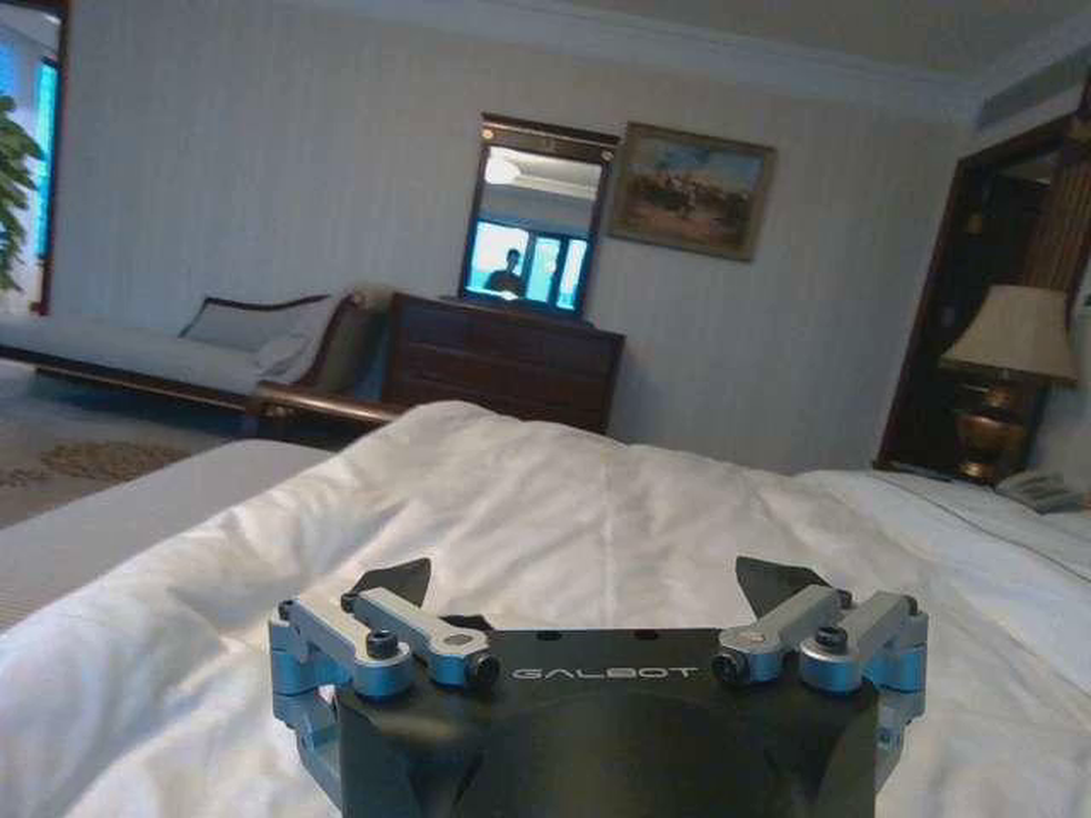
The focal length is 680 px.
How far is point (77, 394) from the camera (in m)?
3.615
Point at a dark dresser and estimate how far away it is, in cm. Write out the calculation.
Position in the image: (524, 365)
Opposite edges: (389, 347), (614, 378)
Apparent size = sqrt((614 - 389)^2 + (378 - 347)^2) = 227 px
Real size: about 112.4 cm
Distance from the camera = focal length * real size / apparent size = 680 * 112.4 / 227 = 336.7 cm
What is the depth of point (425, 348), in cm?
334.3
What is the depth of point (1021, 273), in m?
2.945
